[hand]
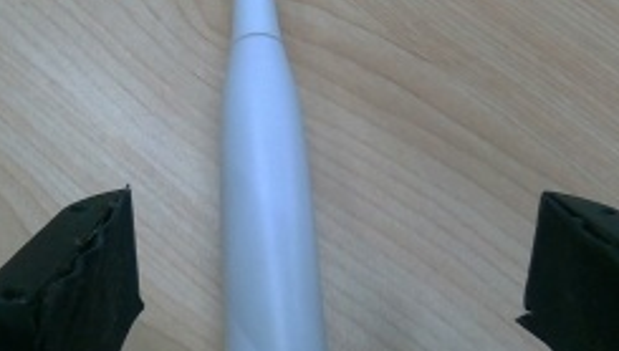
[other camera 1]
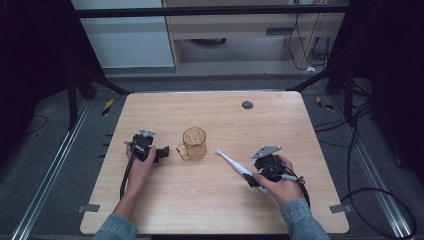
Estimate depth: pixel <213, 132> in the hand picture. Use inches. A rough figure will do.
~7 inches.

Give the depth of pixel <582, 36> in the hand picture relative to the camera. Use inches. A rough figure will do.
~8 inches.

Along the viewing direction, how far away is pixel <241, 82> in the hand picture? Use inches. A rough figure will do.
~6 inches.

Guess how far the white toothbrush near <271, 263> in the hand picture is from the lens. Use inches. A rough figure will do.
~5 inches.

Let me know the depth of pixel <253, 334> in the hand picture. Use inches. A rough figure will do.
~5 inches.

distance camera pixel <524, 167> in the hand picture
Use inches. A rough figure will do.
~7 inches.

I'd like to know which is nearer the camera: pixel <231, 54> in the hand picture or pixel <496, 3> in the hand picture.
Pixel <231, 54> in the hand picture.

